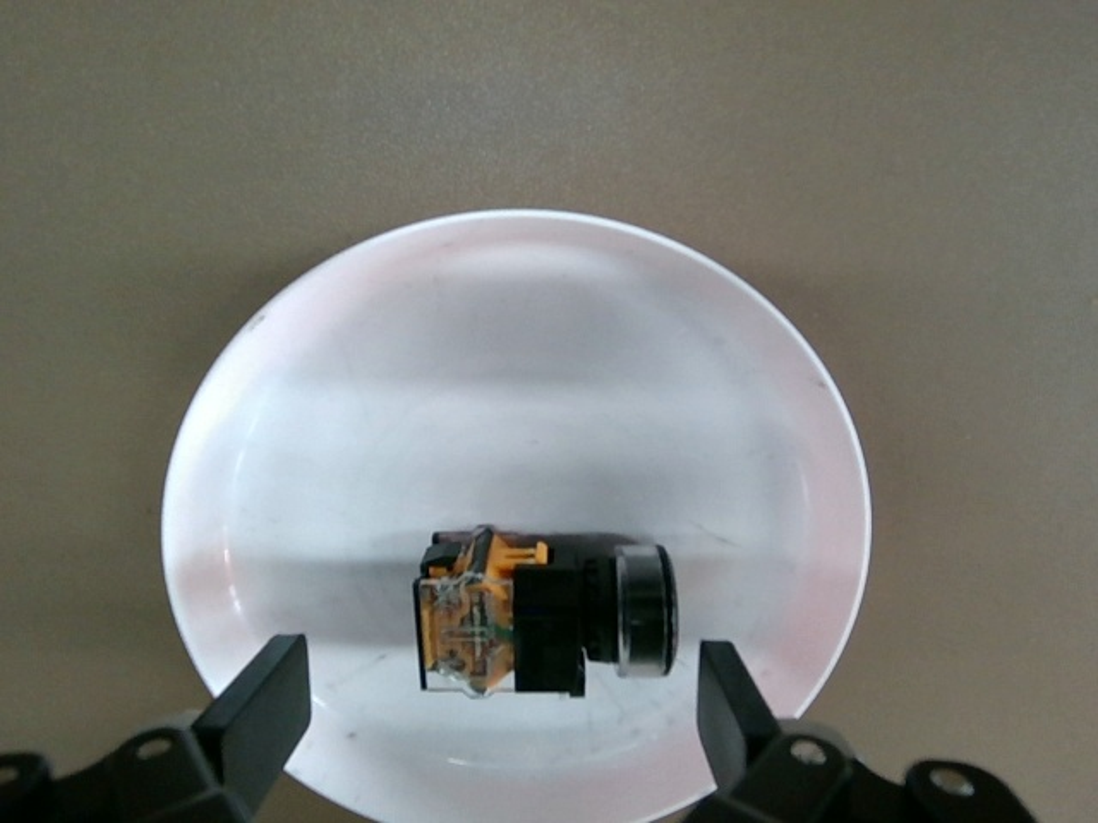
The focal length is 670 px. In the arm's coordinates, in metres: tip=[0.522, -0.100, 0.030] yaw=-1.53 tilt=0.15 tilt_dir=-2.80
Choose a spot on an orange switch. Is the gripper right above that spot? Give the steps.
Orange switch: pixel (541, 614)
Where the gripper would land: (509, 645)
Error right in the picture ≈ 0.007 m
Error up in the picture ≈ 0.008 m
Picture right, in the arm's axes = (cos(yaw), sin(yaw)) = (cos(-1.53), sin(-1.53)) = (0.041, -0.999)
Picture up, in the arm's axes = (-sin(yaw), cos(yaw)) = (0.999, 0.041)
Move = error right × picture right + error up × picture up = 0.007 × (0.041, -0.999) + 0.008 × (0.999, 0.041) = (0.008, -0.007) m
Goal = tip + move = (0.522, -0.100) + (0.008, -0.007) = (0.530, -0.107) m
Length of the move = √(0.008² + (-0.007)²) = 0.011 m
Lined up (within 0.02 m)? 0.011 < 0.02, so yes
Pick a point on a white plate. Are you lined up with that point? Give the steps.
White plate: pixel (515, 343)
Where the gripper would land: (509, 645)
Error right in the picture ≈ 0.003 m
Error up in the picture ≈ 0.073 m
Picture right, in the arm's axes = (cos(yaw), sin(yaw)) = (cos(-1.53), sin(-1.53)) = (0.041, -0.999)
Picture up, in the arm's axes = (-sin(yaw), cos(yaw)) = (0.999, 0.041)
Move = error right × picture right + error up × picture up = 0.003 × (0.041, -0.999) + 0.073 × (0.999, 0.041) = (0.073, 0.000) m
Goal = tip + move = (0.522, -0.100) + (0.073, 0.000) = (0.595, -0.100) m
Length of the move = √(0.073² + 0.000²) = 0.073 m
Lined up (within 0.02 m)? 0.073 ≥ 0.02, so no
